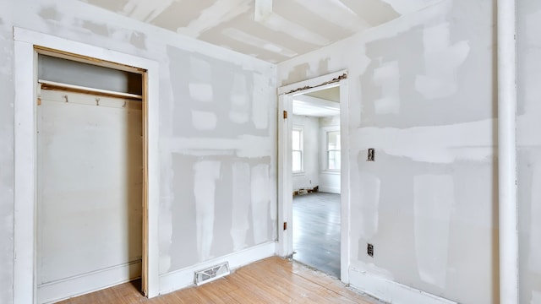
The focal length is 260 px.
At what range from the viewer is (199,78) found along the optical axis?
2684mm

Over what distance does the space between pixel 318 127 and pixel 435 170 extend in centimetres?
662

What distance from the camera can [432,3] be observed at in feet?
6.62

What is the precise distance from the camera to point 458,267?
193cm

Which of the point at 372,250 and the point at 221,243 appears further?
the point at 221,243

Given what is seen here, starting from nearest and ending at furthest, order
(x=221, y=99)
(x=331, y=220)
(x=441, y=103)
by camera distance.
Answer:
(x=441, y=103), (x=221, y=99), (x=331, y=220)

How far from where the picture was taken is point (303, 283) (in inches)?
103

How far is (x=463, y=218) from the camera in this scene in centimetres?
191

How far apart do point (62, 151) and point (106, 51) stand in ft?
3.24

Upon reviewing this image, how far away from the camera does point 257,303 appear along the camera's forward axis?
7.43 ft

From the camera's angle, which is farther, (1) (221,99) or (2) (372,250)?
(1) (221,99)

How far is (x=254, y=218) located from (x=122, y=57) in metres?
2.13

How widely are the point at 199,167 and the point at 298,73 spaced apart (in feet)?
5.13

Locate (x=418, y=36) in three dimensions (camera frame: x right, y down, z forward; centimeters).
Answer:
(119, -93, 212)

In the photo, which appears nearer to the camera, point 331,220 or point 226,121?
point 226,121

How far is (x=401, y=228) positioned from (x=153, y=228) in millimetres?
2170

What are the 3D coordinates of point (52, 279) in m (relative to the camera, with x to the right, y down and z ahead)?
(-1.87, 1.10, 2.27)

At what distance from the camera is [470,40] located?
73.8 inches

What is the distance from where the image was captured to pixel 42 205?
227 cm

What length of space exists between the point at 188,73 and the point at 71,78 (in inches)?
40.1

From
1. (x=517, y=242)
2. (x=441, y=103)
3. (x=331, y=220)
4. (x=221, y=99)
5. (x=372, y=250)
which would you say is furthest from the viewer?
(x=331, y=220)

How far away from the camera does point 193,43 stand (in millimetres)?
2637

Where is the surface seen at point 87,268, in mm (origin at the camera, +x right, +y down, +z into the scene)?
(-1700, 1079, 2451)
